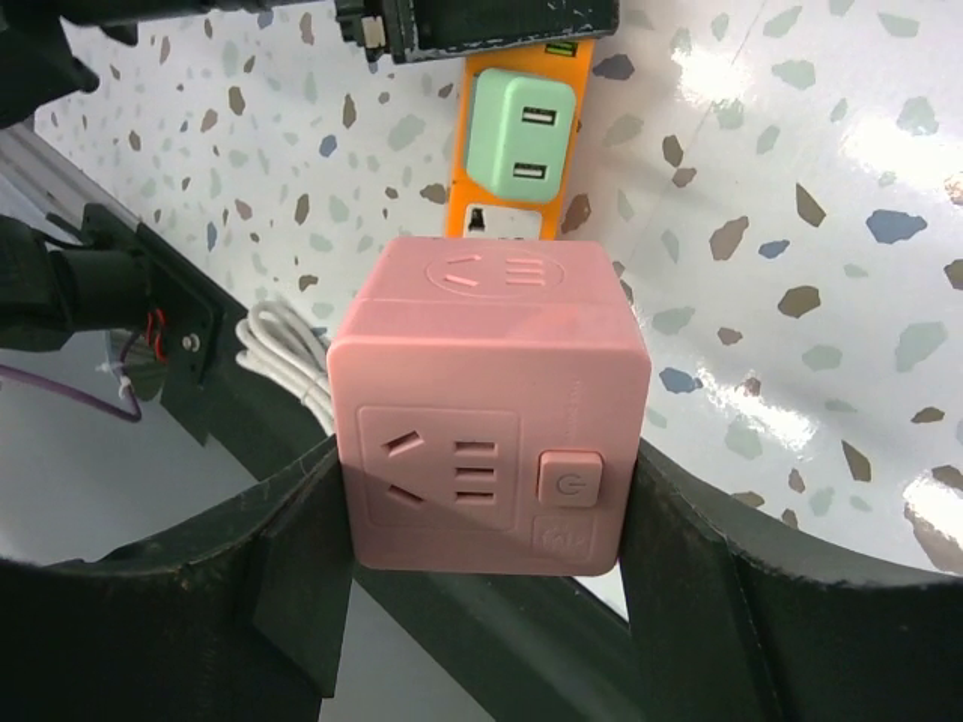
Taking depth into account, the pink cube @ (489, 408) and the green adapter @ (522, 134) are 5.0 inches apart.
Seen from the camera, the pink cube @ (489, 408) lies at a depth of 4.2 inches.
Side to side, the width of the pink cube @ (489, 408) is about 2.2 inches.
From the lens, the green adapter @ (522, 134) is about 7.9 inches away.
